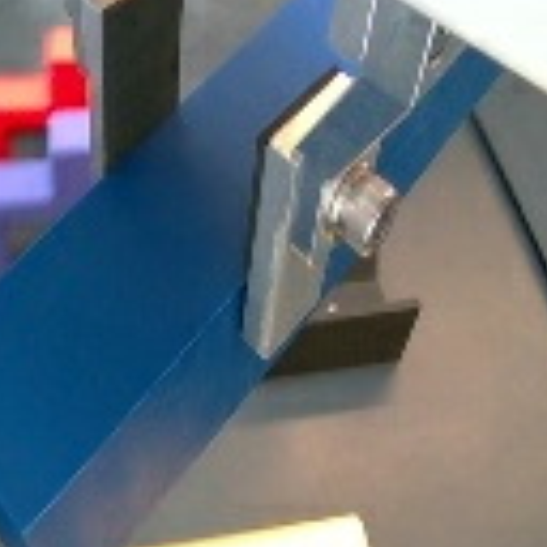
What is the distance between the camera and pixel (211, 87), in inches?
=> 7.4 in
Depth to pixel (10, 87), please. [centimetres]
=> 52.8 cm
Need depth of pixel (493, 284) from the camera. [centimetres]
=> 59.1 cm
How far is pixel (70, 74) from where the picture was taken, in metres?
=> 0.514 m
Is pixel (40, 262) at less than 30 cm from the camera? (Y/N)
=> Y
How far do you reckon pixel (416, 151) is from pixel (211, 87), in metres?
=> 0.067 m
